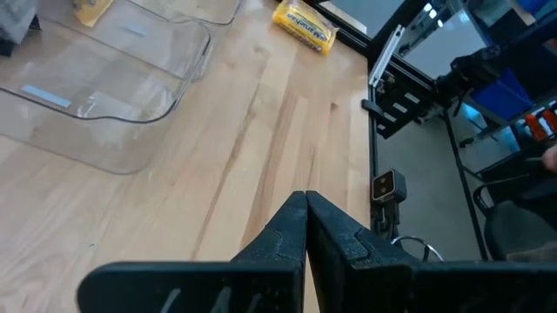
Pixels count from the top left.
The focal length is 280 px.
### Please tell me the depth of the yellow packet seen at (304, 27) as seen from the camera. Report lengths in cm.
59 cm or so.

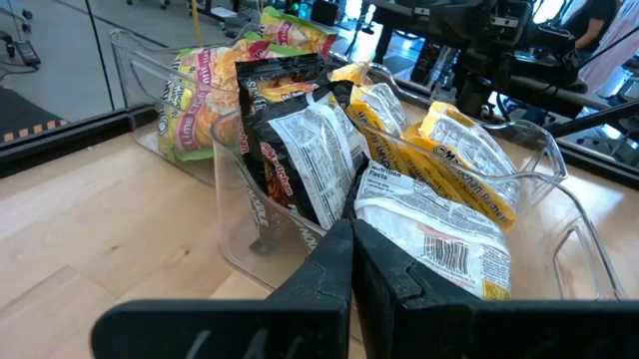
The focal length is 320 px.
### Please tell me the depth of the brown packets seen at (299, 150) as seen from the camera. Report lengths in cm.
22 cm or so.

